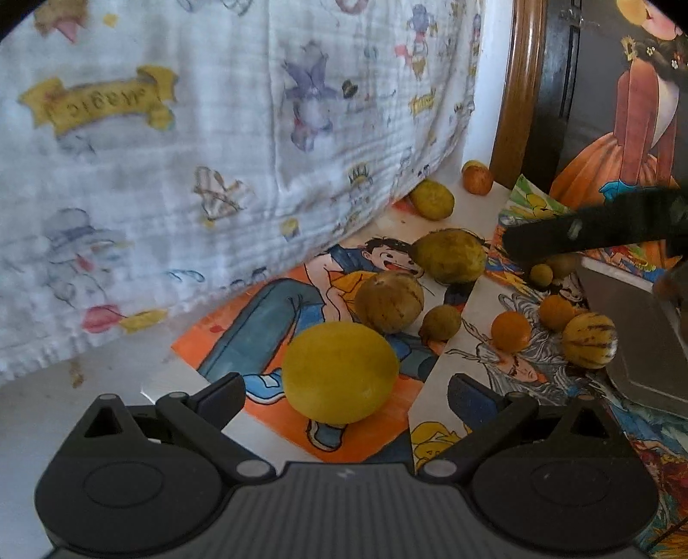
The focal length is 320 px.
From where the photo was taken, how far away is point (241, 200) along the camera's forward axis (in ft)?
0.542

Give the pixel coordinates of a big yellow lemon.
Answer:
(339, 372)

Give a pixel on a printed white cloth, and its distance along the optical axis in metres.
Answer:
(194,129), 0.123 metres

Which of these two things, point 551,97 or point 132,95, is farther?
point 551,97

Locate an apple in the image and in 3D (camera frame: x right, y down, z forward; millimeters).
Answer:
(477, 179), at (261, -238, 567)

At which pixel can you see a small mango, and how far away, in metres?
(431, 198), 0.414 metres

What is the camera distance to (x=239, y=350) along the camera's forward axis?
0.647 ft

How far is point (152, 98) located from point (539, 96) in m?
0.962

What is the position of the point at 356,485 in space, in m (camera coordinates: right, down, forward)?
(0.002, 0.036, 0.054)

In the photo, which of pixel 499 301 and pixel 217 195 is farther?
pixel 499 301

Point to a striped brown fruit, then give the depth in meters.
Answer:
(389, 302), 0.211 meters

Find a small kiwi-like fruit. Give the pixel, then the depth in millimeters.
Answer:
(440,323), 226 millimeters

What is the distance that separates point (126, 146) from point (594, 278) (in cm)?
52.2

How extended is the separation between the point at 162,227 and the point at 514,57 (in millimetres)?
760

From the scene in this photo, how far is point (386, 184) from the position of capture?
0.309m

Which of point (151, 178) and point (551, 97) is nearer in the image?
point (151, 178)

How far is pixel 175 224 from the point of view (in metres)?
0.139

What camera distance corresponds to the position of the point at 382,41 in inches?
7.56

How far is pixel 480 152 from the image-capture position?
2.122 feet

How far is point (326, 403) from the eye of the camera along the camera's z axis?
0.485ft

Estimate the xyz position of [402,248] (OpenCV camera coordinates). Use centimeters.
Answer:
(6.3, -5.6, 35.4)

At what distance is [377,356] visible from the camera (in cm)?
15.8

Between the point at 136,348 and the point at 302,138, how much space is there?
16.7 cm
